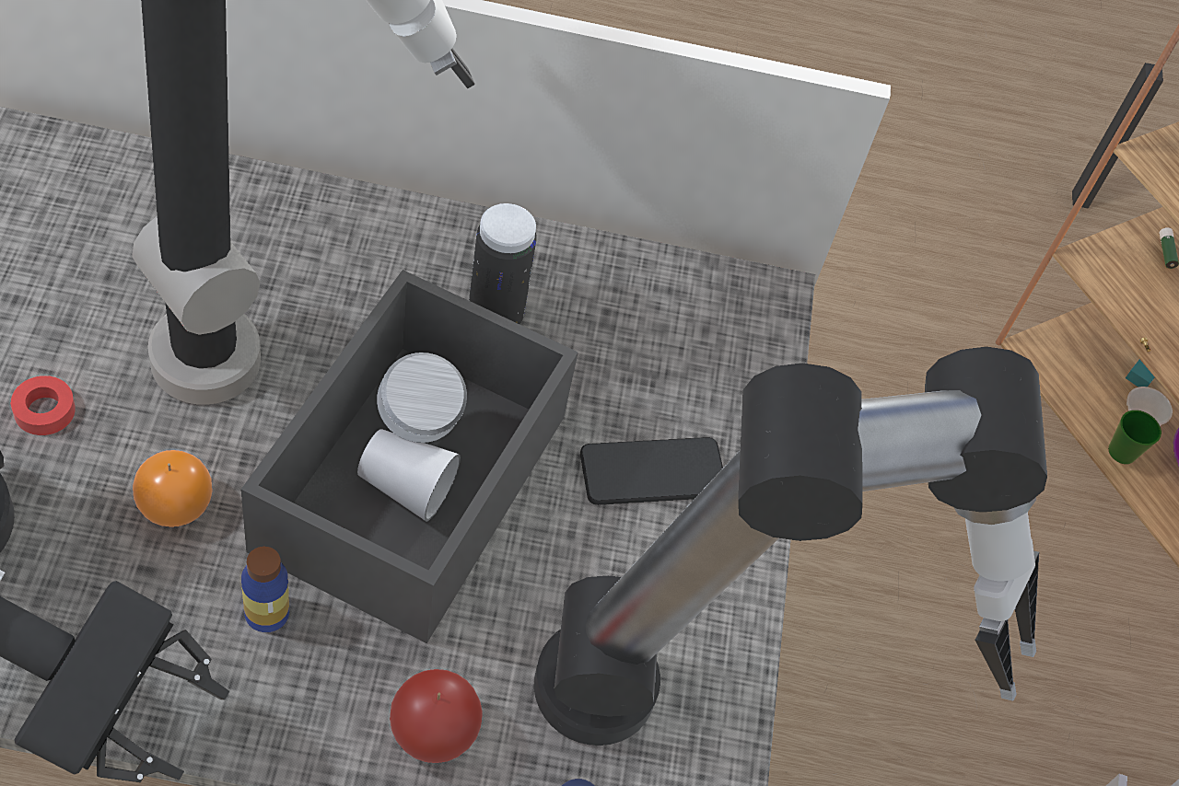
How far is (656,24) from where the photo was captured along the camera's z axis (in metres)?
3.161

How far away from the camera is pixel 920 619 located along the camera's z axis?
2.489 m

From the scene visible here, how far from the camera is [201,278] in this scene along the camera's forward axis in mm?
1512

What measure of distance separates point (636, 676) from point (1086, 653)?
131.3 cm

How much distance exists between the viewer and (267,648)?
152.2 cm

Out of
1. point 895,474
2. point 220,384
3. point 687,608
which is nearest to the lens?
point 895,474

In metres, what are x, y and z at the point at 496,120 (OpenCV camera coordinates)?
(-0.103, -0.302, 1.786)

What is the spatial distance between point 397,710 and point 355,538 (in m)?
0.158

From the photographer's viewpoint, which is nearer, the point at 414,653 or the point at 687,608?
the point at 687,608

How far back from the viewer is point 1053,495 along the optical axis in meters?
2.654

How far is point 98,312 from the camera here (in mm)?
1710

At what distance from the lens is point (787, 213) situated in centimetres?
183.7

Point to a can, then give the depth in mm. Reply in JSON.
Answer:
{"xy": [422, 398], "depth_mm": 1578}

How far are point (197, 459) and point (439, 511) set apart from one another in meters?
0.243

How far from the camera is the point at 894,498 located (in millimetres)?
2609

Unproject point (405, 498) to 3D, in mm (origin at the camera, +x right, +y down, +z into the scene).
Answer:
(-179, 103, 1578)

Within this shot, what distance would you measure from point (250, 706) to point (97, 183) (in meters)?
0.657
